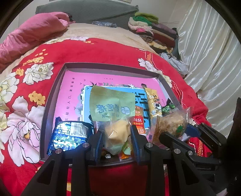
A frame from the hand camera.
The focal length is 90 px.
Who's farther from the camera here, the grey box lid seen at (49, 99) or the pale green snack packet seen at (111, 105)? It would be the grey box lid.
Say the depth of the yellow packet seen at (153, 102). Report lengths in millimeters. Roughly 176 millimeters.
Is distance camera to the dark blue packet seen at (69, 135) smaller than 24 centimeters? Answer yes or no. yes
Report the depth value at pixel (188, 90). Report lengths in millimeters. 322 millimeters, roughly.
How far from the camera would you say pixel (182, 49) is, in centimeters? Somewhere near 119.1 centimeters.
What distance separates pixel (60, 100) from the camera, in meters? I'd say 0.163 meters.
